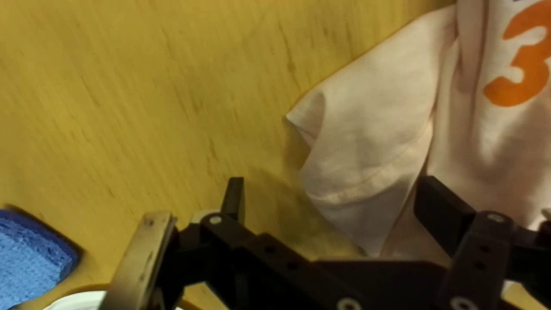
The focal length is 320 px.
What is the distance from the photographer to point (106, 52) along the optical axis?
6.74 inches

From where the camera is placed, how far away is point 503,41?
12.7 centimetres

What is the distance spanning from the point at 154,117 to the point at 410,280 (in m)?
0.158

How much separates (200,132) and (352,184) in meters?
0.095

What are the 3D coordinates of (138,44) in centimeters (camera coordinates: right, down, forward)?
(-7.3, -5.9, 16.9)

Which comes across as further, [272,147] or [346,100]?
[272,147]

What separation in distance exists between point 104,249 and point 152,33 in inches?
6.51

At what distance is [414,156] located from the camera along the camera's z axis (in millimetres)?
171

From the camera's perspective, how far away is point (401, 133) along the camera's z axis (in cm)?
16.6

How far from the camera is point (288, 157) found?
0.194 meters

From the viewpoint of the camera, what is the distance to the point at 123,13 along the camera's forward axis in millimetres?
162

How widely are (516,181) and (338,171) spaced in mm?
83

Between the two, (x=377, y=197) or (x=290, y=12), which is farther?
(x=377, y=197)

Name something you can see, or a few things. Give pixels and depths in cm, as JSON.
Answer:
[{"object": "counter", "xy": [150, 94], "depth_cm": 18.1}, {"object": "blue sponge", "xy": [29, 263], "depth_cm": 22.1}, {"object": "peach shirt", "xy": [375, 134], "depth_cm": 16.7}, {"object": "printed T-shirt", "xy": [370, 150], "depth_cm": 17.2}]

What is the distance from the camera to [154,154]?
0.197m

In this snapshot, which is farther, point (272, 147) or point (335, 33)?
point (272, 147)

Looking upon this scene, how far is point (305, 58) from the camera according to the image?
0.548ft

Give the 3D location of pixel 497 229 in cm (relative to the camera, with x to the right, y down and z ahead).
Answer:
(7.7, 2.6, 10.9)
